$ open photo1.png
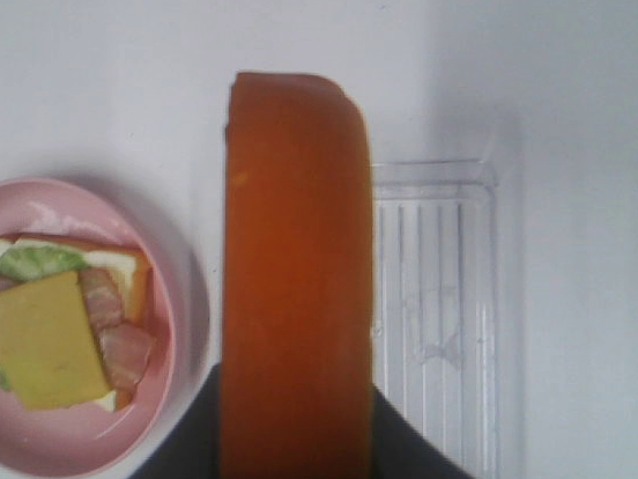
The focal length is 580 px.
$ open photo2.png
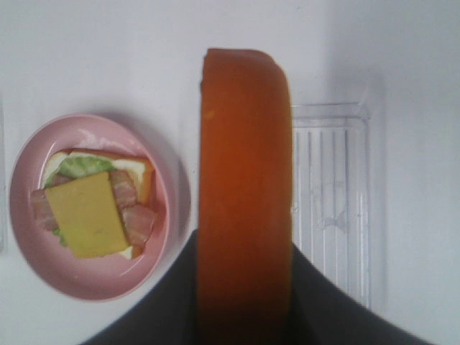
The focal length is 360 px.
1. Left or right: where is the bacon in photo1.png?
left
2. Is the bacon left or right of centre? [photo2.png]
left
